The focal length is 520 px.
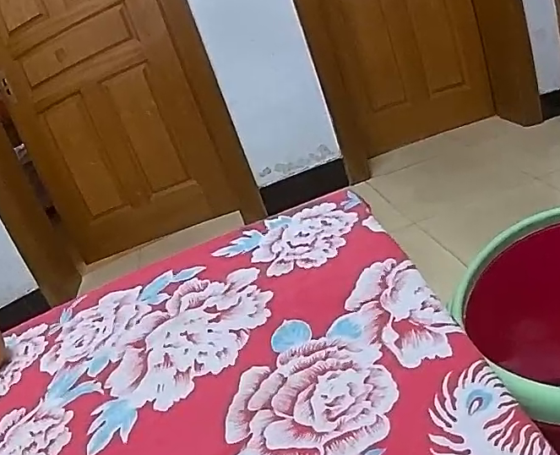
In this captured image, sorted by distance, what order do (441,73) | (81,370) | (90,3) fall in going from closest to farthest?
1. (81,370)
2. (90,3)
3. (441,73)

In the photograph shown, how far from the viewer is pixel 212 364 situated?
380 mm

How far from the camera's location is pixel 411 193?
1.885 metres

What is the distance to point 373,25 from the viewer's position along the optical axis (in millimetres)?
2120

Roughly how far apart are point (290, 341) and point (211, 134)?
182.5 centimetres

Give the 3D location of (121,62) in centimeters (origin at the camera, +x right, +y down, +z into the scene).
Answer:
(-64.9, -69.7, 199.7)

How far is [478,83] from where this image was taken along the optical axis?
91.65 inches

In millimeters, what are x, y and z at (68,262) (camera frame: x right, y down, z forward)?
(-943, 125, 2185)

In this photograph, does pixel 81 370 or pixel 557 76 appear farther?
pixel 557 76

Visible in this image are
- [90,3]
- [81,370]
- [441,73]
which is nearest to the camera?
[81,370]

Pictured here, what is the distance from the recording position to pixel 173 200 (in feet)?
7.347

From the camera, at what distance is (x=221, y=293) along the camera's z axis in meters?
0.475

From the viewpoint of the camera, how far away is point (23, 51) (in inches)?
76.72

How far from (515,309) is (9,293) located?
206.8 centimetres

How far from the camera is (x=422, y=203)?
177.7 centimetres

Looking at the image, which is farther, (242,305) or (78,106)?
(78,106)

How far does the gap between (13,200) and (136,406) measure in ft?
5.880

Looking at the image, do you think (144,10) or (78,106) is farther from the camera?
(78,106)

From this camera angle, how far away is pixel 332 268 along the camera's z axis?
0.447 metres

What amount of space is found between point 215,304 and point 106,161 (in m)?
1.883

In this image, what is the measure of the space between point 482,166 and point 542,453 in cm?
184.3

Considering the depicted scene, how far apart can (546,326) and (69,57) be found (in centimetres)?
207.6

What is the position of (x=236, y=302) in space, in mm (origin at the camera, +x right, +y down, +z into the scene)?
(-38, 65, 450)
